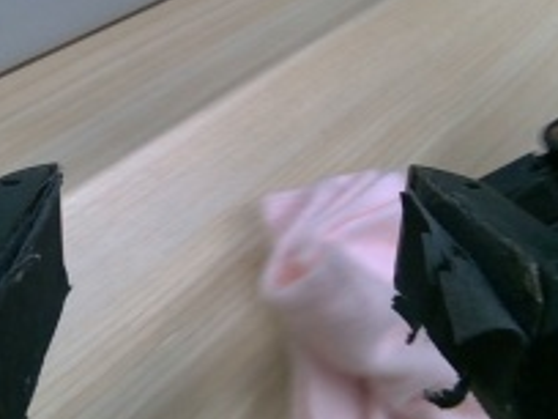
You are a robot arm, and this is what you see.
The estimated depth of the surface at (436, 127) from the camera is 21.1 centimetres.
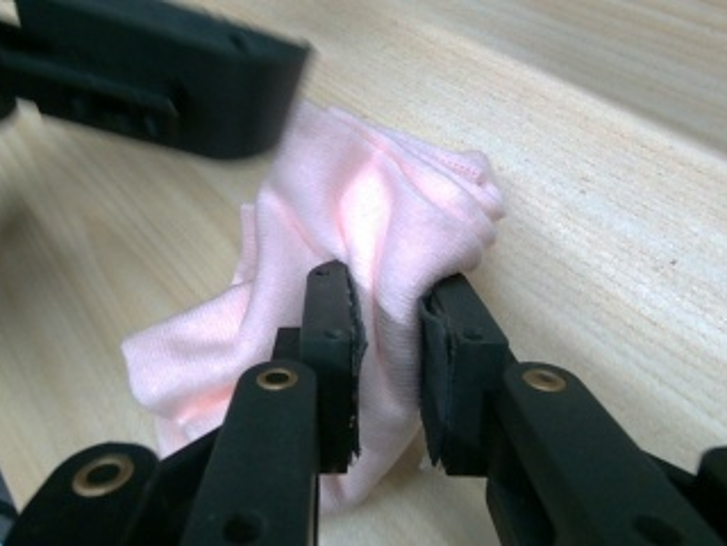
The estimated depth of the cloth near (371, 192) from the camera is 8.8 centimetres.
